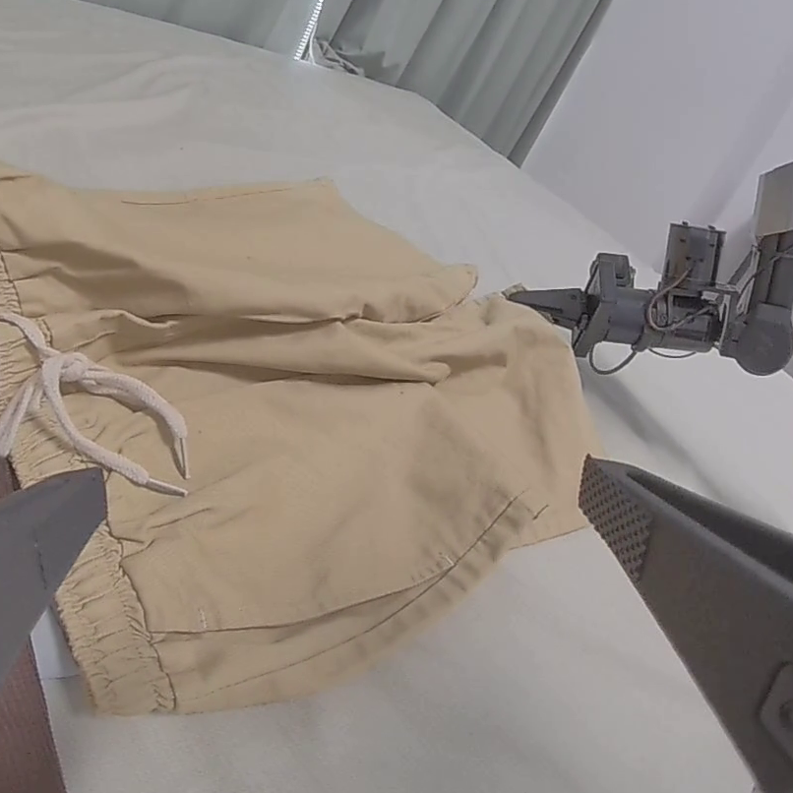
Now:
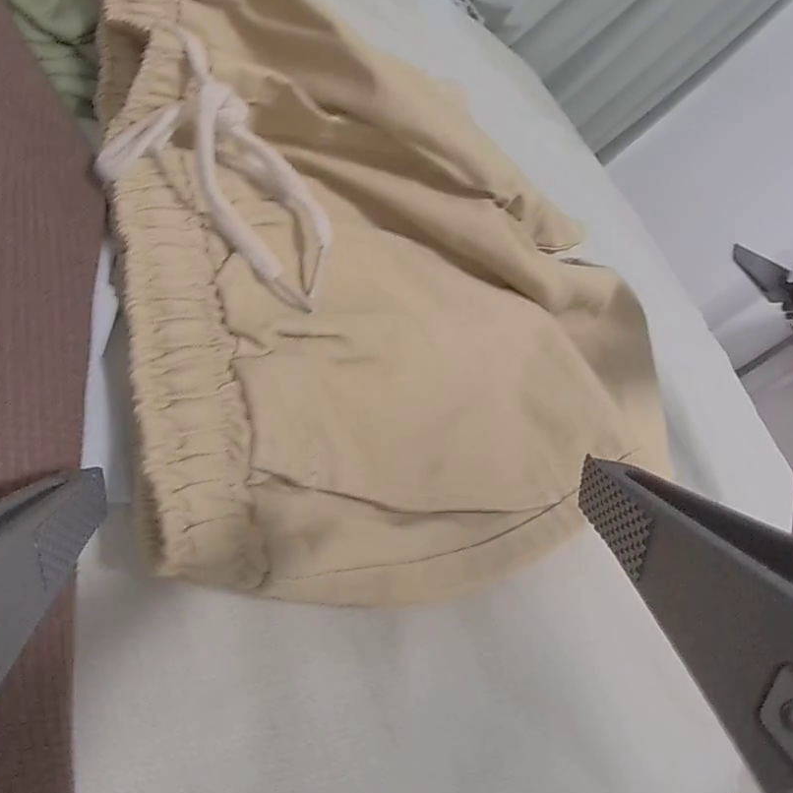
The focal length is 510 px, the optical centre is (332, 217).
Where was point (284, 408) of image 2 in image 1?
[169, 580]
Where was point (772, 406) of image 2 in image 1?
hidden
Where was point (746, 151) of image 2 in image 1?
[651, 95]
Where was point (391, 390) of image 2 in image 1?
[269, 528]
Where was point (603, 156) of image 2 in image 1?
[517, 154]
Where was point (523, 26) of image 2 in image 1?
[401, 62]
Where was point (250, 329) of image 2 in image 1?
[129, 532]
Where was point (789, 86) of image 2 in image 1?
[669, 20]
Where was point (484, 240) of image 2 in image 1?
[340, 359]
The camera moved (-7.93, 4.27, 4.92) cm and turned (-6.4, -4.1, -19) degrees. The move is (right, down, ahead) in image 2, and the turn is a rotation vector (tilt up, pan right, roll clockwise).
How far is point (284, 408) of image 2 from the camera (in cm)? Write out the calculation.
Match in image 1: (169, 580)
Lens distortion: too large to triangulate
Depth ≈ 14.3 cm
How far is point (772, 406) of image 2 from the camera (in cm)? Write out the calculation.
Match in image 1: hidden, so can't triangulate
Depth ≈ 180.7 cm
